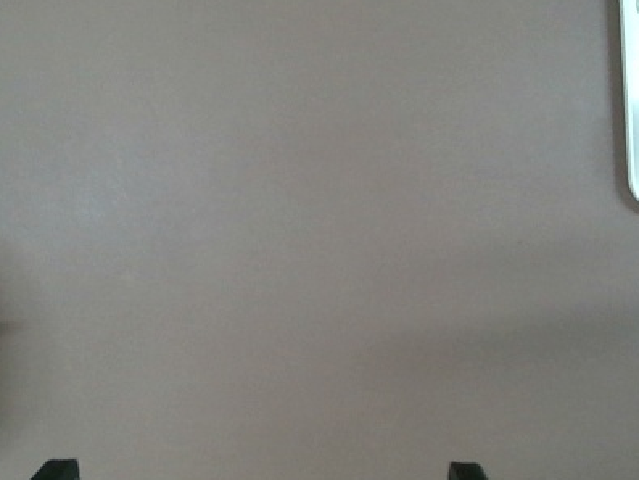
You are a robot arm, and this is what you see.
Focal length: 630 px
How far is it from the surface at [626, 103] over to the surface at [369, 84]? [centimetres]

Roughly 22.0cm

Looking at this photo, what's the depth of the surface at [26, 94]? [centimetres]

Roughly 53.5cm

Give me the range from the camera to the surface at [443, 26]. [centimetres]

Roughly 53.9cm

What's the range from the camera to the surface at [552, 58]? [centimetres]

Roughly 54.1cm

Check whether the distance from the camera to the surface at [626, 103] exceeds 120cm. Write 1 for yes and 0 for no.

0

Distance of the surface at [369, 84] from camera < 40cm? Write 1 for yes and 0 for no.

0

